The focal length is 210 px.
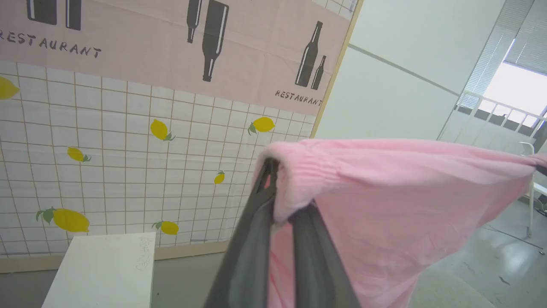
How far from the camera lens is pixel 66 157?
47.8 centimetres

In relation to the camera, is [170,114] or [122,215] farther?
[122,215]

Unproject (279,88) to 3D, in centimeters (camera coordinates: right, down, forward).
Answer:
(2.3, -16.9, 61.6)

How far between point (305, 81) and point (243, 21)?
0.793ft

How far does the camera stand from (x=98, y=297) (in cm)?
46.4

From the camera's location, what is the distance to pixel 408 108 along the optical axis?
1.125 metres

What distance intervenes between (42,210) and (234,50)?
2.105 feet

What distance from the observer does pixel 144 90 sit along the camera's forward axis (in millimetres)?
483

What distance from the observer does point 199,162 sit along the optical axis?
616mm

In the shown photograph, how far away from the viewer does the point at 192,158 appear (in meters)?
0.602

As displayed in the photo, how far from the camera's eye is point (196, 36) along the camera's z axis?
0.479m

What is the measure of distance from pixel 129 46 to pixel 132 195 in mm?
391

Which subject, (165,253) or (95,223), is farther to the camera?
(165,253)

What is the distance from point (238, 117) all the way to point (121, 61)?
0.297 meters

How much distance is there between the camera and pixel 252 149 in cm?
66.8

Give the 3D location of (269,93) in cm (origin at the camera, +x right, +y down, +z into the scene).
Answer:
(-0.8, -15.1, 61.0)

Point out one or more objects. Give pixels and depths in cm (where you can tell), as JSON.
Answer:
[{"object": "pink garment", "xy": [405, 192]}, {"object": "lemon-patterned wall", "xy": [107, 150], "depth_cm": 50.6}]
